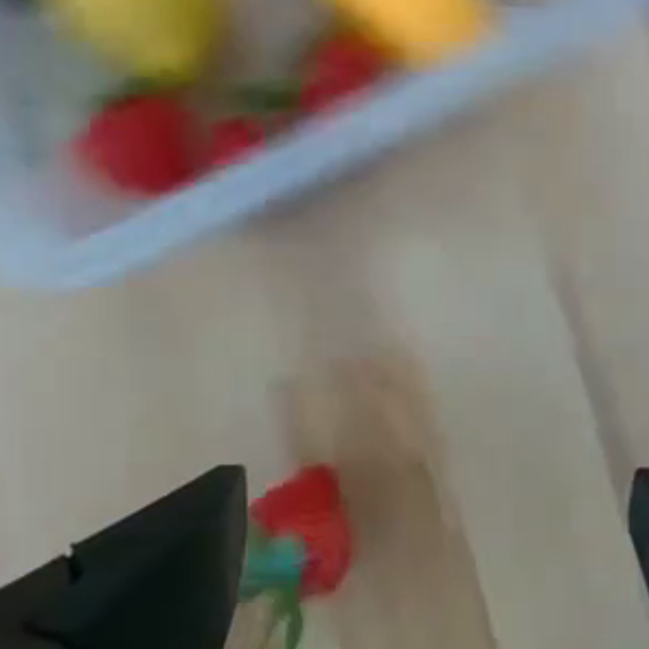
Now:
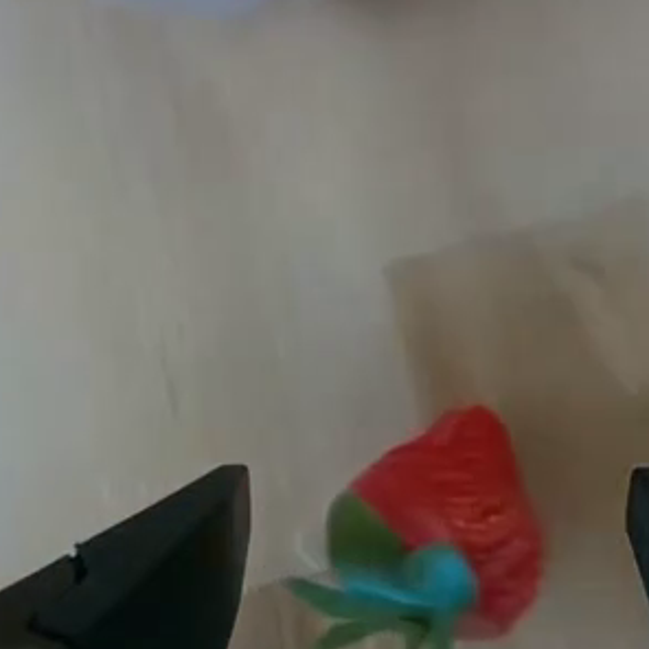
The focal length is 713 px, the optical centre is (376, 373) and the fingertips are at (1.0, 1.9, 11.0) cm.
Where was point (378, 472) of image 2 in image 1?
[257, 500]
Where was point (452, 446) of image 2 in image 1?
[303, 485]
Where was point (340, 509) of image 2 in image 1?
[251, 520]
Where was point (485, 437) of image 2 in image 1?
[322, 481]
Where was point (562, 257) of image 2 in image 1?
[367, 375]
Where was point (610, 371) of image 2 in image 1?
[397, 442]
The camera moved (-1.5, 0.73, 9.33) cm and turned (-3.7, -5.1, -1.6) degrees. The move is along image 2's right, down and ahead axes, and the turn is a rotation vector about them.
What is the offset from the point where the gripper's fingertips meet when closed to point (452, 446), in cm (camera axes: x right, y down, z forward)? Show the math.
Same point in image 1: (303, 485)
Lens distortion: small
With the camera's turn undone = (303, 485) rotated by (3.7, 5.1, 1.6) degrees = (365, 437)
Disparity in x = 365 - 452 = -87 px
Pixels from centre = 365 - 376 = -11 px
Depth = (focal length * move right - pixels from centre * move ahead) / disparity = (713 * (-1.5) - (-11) * 9.33) / (-87) = (-1069.5 - (-102.63)) / (-87) = -966.87 / (-87) = 11.1 cm
Right of the camera = (x - centre x) * depth / focal length = (452 - 376) * 11.1 / 713 = 1.2 cm
Down from the camera = (y - centre y) * depth / focal length = (446 - 373) * 11.1 / 713 = 1.1 cm
From the fingertips = (right, down, depth) - fingertips = (1.2, 1.1, 11.1) - (1.0, 1.9, 11.0) = (0.2, -0.8, 0.1) cm
Is that point where the fingertips would close? yes
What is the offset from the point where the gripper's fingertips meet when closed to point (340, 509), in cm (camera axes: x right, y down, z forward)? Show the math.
Same point in image 1: (251, 520)
Lens distortion: small
With the camera's turn undone = (251, 520) rotated by (3.7, 5.1, 1.6) degrees = (313, 469)
Disparity in y = 469 - 509 = -40 px
Pixels from centre = 469 - 373 = 96 px
Depth = (focal length * move down - pixels from centre * move ahead) / disparity = (713 * 0.73 - 96 * 9.33) / (-40) = (520.49 - 895.68) / (-40) = -375.19 / (-40) = 9.4 cm
Right of the camera = (x - centre x) * depth / focal length = (340 - 376) * 9.4 / 713 = -0.5 cm
Down from the camera = (y - centre y) * depth / focal length = (509 - 373) * 9.4 / 713 = 1.8 cm
From the fingertips = (right, down, depth) - fingertips = (-0.5, 1.8, 9.4) - (1.0, 1.9, 11.0) = (-1.5, -0.1, -1.6) cm
Is that point where the fingertips would close? yes
